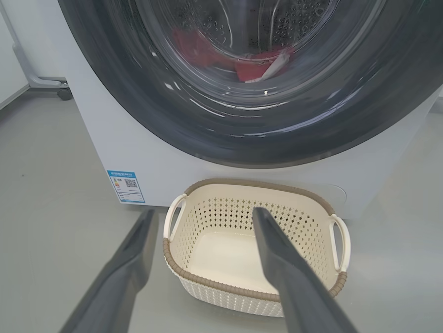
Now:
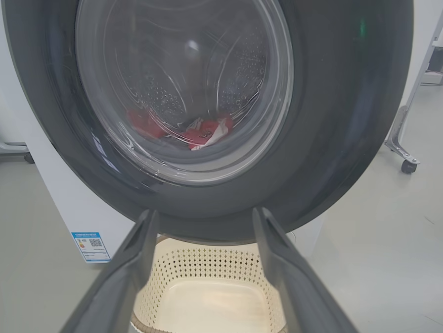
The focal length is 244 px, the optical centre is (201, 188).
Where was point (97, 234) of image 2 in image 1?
[132, 174]
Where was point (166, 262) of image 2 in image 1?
[201, 210]
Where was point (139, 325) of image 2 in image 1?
[175, 267]
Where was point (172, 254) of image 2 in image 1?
[209, 203]
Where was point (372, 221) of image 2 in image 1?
[430, 188]
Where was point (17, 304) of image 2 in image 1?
[54, 235]
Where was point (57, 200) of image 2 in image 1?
[92, 135]
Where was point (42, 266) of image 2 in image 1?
[77, 202]
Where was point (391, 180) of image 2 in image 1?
out of view
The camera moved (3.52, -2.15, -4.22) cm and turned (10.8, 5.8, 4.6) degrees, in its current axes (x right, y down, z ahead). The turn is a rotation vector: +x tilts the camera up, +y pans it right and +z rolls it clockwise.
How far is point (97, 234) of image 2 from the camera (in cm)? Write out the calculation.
Match in image 1: (132, 174)
Lens distortion: small
Without the rotation = (132, 174) rotated by (-10.8, -5.8, -4.6) degrees = (105, 227)
Shift in x = 105 - 97 = 8 px, too small to triangulate
Depth by eye ≈ 54.6 cm
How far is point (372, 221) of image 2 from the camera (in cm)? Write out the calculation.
Match in image 1: (430, 188)
Lens distortion: too large to triangulate
Depth by eye ≈ 73.9 cm
